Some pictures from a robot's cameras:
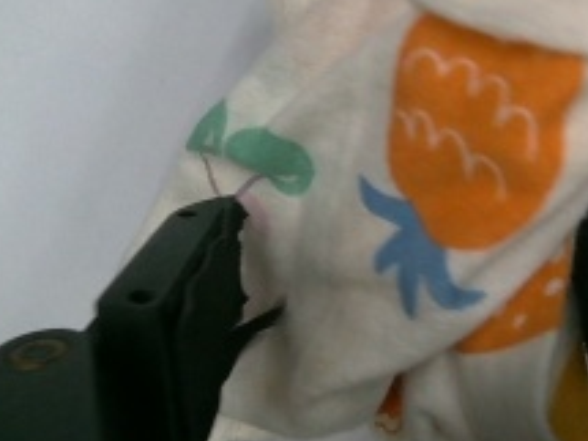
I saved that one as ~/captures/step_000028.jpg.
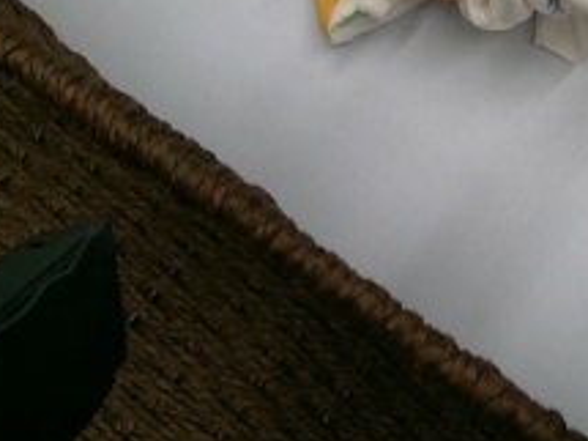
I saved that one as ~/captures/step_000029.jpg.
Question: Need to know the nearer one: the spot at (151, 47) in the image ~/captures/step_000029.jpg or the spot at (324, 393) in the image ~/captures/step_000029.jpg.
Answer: The spot at (324, 393) in the image ~/captures/step_000029.jpg

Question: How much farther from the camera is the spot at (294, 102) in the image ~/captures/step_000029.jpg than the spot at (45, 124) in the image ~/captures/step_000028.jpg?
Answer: 2.7 in

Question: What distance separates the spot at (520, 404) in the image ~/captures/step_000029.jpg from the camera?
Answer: 3.4 in

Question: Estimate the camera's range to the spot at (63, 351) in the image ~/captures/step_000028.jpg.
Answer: 2.8 in

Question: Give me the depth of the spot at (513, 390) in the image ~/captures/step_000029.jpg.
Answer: 3.5 in

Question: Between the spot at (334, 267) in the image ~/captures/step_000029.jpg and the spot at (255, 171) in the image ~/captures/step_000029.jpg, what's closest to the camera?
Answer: The spot at (334, 267) in the image ~/captures/step_000029.jpg

